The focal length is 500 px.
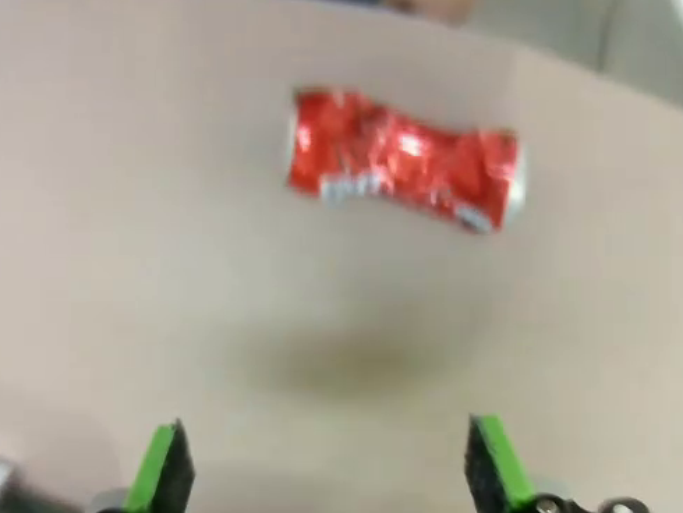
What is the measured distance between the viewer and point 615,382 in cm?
29.2

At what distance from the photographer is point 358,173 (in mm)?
245

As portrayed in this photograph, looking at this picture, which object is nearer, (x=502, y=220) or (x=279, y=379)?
(x=502, y=220)

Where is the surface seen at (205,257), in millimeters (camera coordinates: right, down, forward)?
(-78, 0, 285)

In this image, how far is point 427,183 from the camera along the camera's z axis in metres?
0.248

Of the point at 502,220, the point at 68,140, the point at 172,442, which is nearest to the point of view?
the point at 172,442

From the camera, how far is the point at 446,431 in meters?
0.289

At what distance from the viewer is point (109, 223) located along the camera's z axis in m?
0.283

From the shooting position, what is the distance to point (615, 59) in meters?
1.161

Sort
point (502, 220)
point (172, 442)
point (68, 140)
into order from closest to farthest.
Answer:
point (172, 442) → point (502, 220) → point (68, 140)

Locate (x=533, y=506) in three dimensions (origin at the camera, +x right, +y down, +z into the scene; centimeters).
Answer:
(4.0, 5.1, 9.1)

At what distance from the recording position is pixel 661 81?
3.813 ft

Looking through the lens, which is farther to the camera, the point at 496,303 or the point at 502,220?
the point at 496,303

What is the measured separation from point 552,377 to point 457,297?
8.1 centimetres

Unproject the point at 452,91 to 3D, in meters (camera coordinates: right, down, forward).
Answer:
(0.067, -0.099, 0.289)

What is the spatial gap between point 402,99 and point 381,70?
22mm

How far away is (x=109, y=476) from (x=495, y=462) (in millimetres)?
274

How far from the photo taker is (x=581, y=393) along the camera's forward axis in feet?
0.957

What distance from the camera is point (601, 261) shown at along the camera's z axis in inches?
11.49

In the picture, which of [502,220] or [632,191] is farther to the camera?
[632,191]

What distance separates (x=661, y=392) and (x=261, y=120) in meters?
0.318

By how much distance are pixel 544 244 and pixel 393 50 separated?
14.7 centimetres

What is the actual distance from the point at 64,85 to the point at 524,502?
0.330 m
